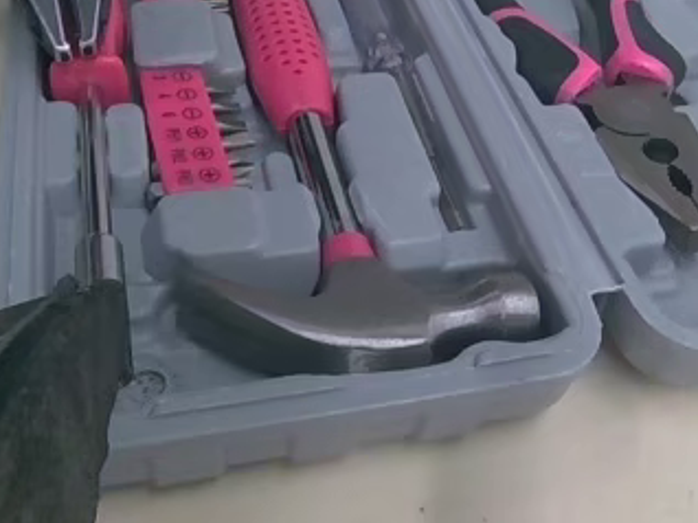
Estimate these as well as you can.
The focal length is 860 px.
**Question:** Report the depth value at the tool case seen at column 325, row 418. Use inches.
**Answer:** 6.1in

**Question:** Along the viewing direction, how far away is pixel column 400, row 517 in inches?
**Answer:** 6.6in

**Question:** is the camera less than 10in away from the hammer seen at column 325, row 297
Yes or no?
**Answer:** yes

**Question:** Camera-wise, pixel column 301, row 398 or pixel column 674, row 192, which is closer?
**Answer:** pixel column 301, row 398

